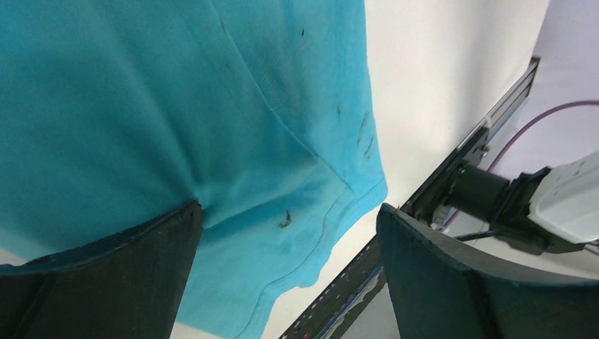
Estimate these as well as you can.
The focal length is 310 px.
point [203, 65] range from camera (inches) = 4.7
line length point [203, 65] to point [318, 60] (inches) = 2.5
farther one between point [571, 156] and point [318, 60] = point [571, 156]
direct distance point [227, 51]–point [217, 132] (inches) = 1.4
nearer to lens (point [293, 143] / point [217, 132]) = point [217, 132]
